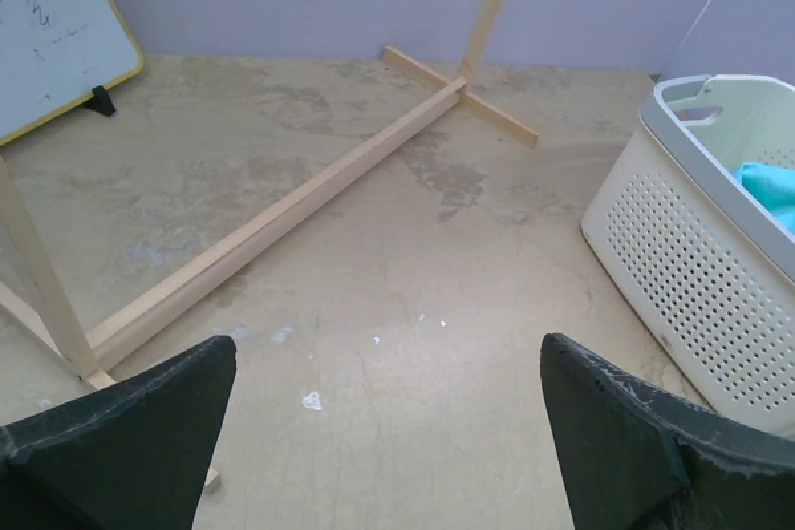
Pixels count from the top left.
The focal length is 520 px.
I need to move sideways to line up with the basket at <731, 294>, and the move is 29.8 cm right.
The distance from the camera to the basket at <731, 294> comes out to 46.7 cm.
